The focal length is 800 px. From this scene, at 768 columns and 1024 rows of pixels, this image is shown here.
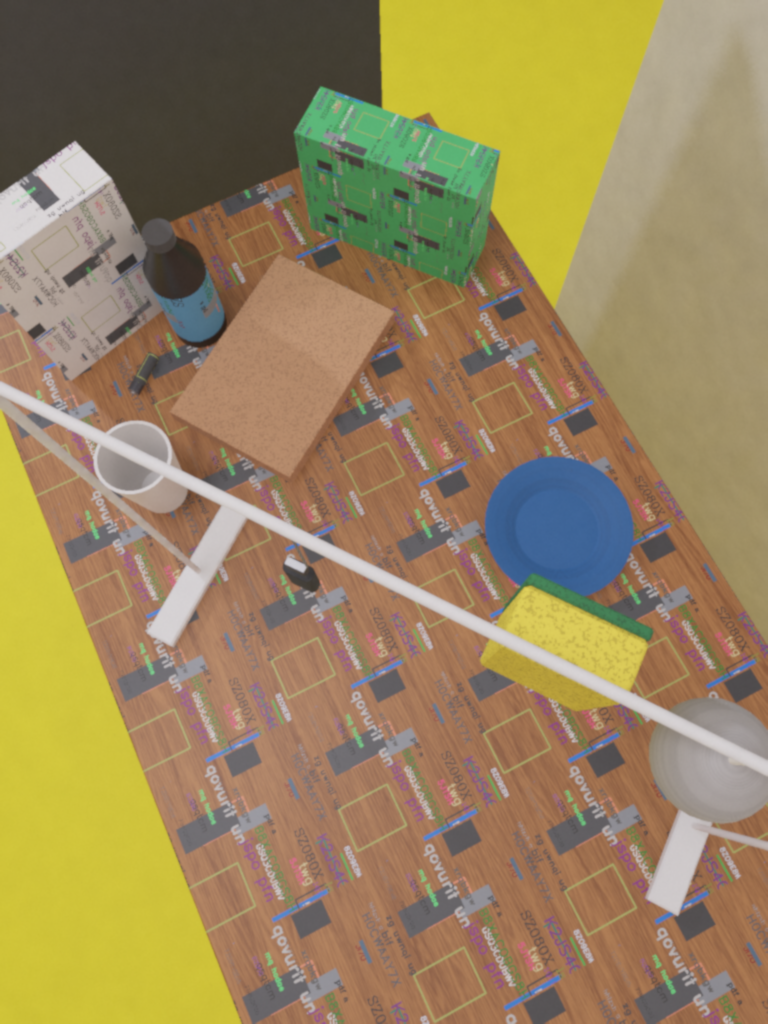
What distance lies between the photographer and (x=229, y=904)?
757mm

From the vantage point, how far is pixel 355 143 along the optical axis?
805 millimetres

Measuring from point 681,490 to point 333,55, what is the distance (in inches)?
40.77

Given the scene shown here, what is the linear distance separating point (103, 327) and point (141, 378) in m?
0.068

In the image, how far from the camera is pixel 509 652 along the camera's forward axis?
0.361m

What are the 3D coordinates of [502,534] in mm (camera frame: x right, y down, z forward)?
(125, 24, 841)

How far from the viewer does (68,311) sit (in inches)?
32.49

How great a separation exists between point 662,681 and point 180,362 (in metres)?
0.631

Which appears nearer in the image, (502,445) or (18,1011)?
(502,445)

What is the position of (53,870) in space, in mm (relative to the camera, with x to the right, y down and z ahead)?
(-674, 731, 1622)

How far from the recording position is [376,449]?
88.3 cm

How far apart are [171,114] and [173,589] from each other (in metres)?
0.631

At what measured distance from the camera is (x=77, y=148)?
2.444 ft

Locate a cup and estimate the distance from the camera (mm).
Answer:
[137, 475], 858 mm

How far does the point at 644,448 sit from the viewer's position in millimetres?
1683

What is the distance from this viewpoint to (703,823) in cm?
75.7

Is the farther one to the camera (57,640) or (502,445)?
(57,640)

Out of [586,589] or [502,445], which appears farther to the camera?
[502,445]

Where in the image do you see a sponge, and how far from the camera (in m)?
(570, 640), 0.354 m
